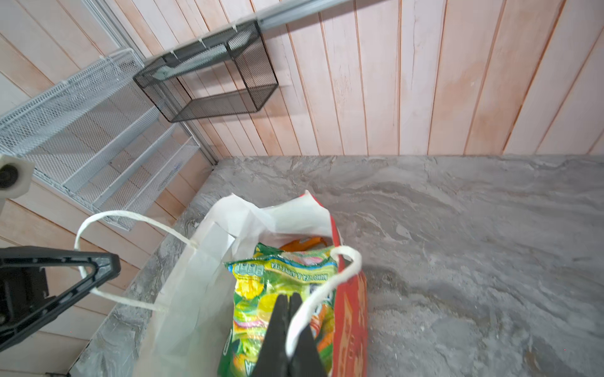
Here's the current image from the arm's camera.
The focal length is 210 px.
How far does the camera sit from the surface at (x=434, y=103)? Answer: Around 44.7 cm
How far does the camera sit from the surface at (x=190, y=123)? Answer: Around 79.7 cm
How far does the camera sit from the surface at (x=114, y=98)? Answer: Around 61.5 cm
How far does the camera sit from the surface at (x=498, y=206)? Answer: Around 40.1 cm
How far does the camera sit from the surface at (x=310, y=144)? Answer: Around 66.3 cm
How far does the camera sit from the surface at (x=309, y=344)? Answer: Around 6.4 cm
